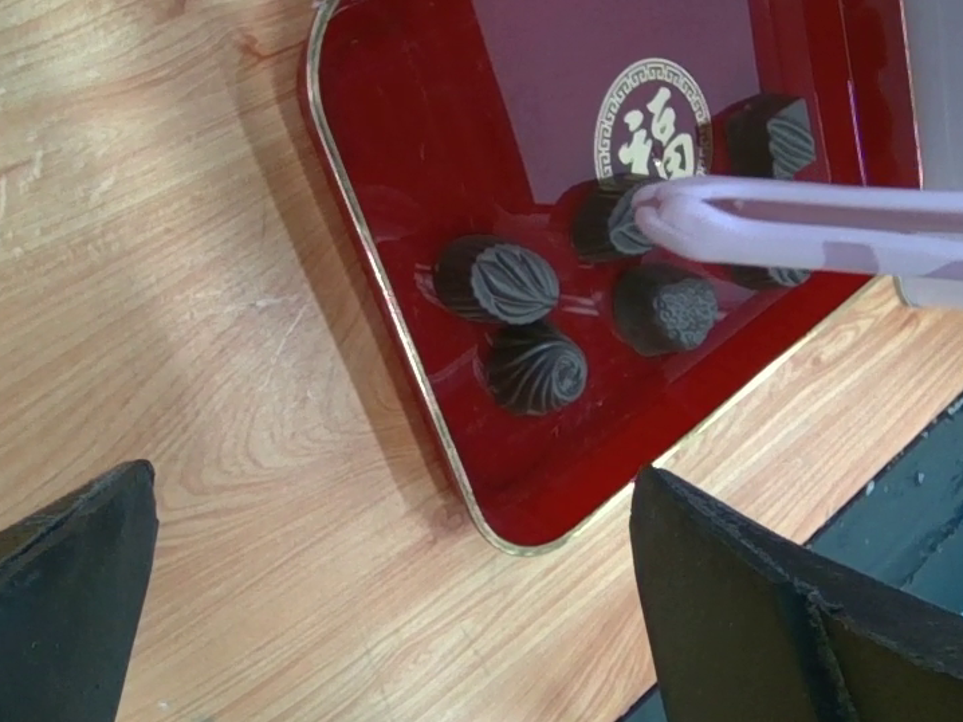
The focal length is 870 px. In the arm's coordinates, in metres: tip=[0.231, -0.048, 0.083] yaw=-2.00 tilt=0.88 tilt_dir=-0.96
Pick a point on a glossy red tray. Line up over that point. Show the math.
Glossy red tray: pixel (507, 32)
Spot straight below the gripper: (226, 415)
Error right in the picture ≈ 0.081 m
Error up in the picture ≈ 0.101 m
Picture right, in the arm's axes = (cos(yaw), sin(yaw)) = (cos(-2.00), sin(-2.00)) = (-0.416, -0.909)
Picture up, in the arm's axes = (-sin(yaw), cos(yaw)) = (0.909, -0.416)
Move = error right * picture right + error up * picture up = 0.081 * (-0.416, -0.909) + 0.101 * (0.909, -0.416) = (0.058, -0.116) m
Target = tip + move = (0.231, -0.048) + (0.058, -0.116) = (0.289, -0.164) m
Length of the move = sqrt(0.058^2 + (-0.116)^2) = 0.130 m
Lined up to begin with (within 0.02 m)? 0.130 >= 0.02, so no
